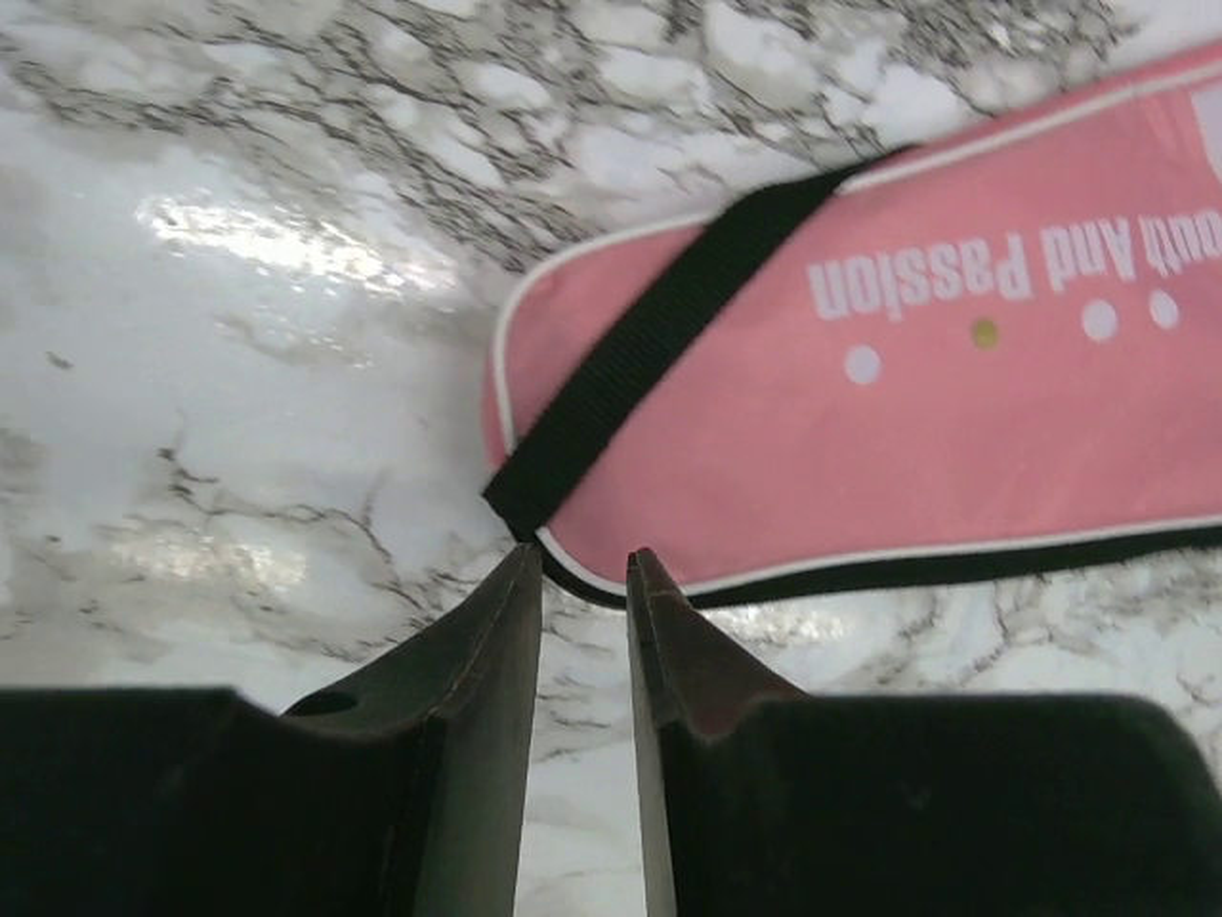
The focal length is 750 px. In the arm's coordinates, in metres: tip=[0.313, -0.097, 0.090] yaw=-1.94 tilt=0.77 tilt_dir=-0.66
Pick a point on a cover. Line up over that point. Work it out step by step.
Cover: at (917, 440)
Spot straight below the gripper: (543, 514)
Error right in the picture ≈ 0.104 m
Error up in the picture ≈ 0.018 m
Picture right, in the arm's axes = (cos(yaw), sin(yaw)) = (cos(-1.94), sin(-1.94)) = (-0.361, -0.933)
Picture up, in the arm's axes = (-sin(yaw), cos(yaw)) = (0.933, -0.361)
Move = error right × picture right + error up × picture up = 0.104 × (-0.361, -0.933) + 0.018 × (0.933, -0.361) = (-0.021, -0.104) m
Target = tip + move = (0.313, -0.097) + (-0.021, -0.104) = (0.292, -0.201) m
Distance to move = √((-0.021)² + (-0.104)²) = 0.106 m
Lined up before moving (within 0.02 m)? 0.106 ≥ 0.02, so no
